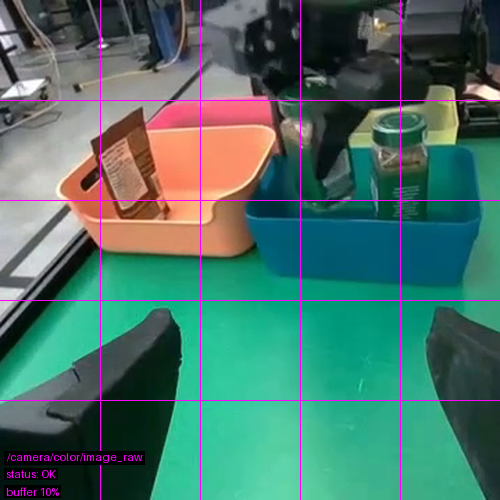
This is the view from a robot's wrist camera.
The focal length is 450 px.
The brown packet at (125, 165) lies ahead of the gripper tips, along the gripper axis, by 36 cm.
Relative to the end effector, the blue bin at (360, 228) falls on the right.
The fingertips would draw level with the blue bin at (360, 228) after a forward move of 25 cm.
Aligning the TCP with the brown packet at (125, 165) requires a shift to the left.
